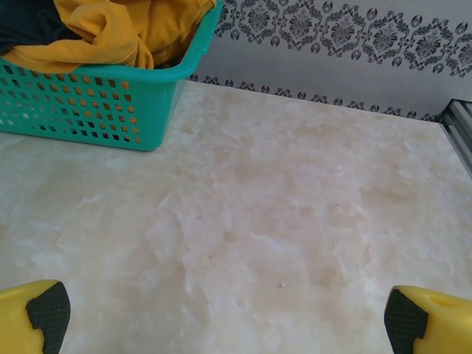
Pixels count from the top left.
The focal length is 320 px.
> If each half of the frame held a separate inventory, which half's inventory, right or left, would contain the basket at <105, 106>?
Left.
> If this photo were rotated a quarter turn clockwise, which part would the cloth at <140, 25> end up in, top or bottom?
Top.
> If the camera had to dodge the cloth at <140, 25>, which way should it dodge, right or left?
Right.
